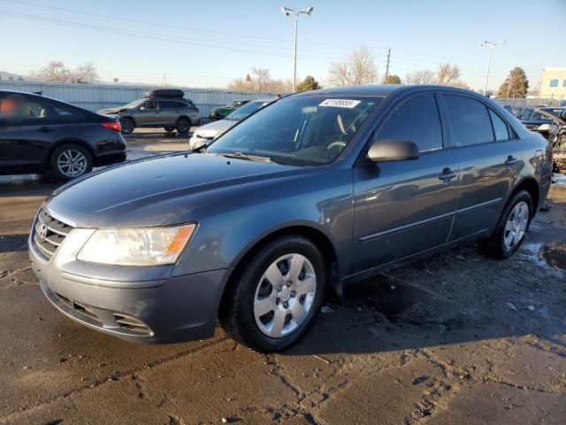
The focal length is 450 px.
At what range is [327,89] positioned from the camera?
4059mm

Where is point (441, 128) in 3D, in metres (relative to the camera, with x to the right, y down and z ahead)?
(1.33, -0.70, 3.73)

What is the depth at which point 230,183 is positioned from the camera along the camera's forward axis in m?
2.66

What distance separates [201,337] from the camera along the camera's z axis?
244 cm

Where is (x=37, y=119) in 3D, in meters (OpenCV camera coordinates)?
(-4.03, -1.52, 7.32)

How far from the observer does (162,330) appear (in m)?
2.33

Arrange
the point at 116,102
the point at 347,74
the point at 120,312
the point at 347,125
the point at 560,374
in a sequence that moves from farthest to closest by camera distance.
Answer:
the point at 347,74, the point at 116,102, the point at 347,125, the point at 560,374, the point at 120,312

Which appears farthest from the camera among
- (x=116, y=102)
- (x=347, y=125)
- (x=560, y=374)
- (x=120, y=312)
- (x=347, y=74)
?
(x=347, y=74)

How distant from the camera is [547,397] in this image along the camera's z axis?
2.47 metres

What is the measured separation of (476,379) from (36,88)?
2933 centimetres

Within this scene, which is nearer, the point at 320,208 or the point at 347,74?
the point at 320,208

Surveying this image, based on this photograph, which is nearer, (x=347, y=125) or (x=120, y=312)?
(x=120, y=312)

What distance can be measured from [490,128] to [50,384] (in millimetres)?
4100

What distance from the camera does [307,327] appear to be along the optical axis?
115 inches

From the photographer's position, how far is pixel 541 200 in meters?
4.97

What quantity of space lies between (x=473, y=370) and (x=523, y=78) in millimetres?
75365

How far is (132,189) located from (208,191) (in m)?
0.51

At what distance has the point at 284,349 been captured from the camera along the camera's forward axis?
281cm

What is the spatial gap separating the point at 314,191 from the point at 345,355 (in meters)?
1.05

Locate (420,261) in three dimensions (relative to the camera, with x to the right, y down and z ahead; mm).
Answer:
(1378, 492, 4473)

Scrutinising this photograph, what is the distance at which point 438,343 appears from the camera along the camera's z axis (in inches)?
118

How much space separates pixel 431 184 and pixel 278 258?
1514 mm
